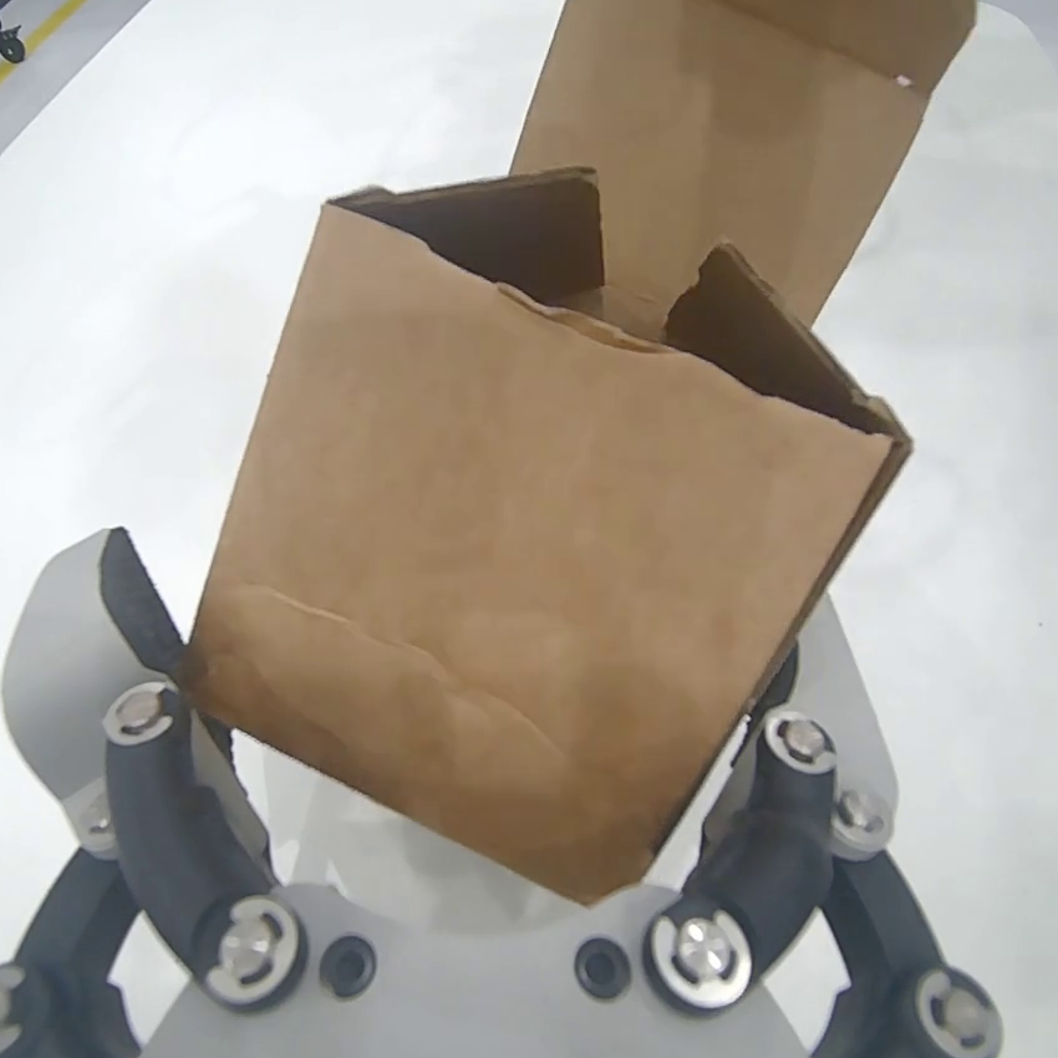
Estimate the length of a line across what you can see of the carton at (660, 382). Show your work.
Actual size ≈ 8.5 cm
Edges: (325, 208), (881, 497)
Size in pixels = √((881 - 325)² + (497 - 208)²) = 627 px
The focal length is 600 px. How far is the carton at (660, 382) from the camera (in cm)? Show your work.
Distance = focal length × actual size / size in pixels = 600 × 8.5 / 627 = 8.1 cm
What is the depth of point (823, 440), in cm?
7.6
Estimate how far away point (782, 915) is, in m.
0.065
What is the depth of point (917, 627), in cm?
17.7
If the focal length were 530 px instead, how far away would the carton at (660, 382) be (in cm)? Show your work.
Distance = focal length × actual size / size in pixels = 530 × 8.5 / 627 = 7.2 cm
